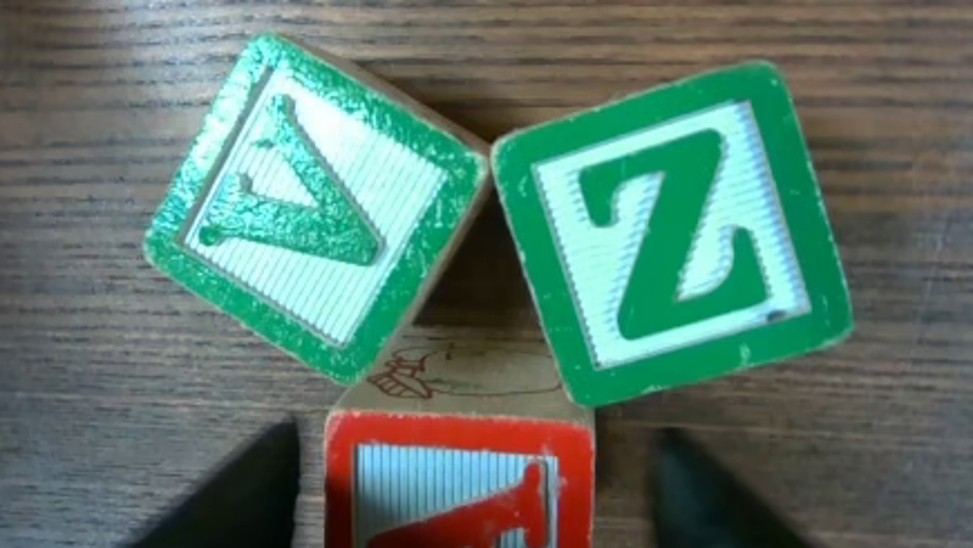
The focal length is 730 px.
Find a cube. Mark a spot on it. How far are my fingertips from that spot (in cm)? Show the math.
Where the fingertips would meet: at (475, 460), depth ≈ 9.5 cm
Cube: at (658, 193), depth ≈ 7.5 cm
Ahead = object depth - fingertip depth = 7.5 - 9.5 = -2.0 cm
Right of the fingertips ≈ 1.9 cm
Down from the fingertips ≈ -3.5 cm
Straight-line distance = √(ahead² + right² + down²) = √((-2.0)² + 1.9² + (-3.5)²) = 4.5 cm
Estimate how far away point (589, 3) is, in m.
0.104
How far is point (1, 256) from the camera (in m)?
0.118
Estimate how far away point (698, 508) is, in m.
0.073
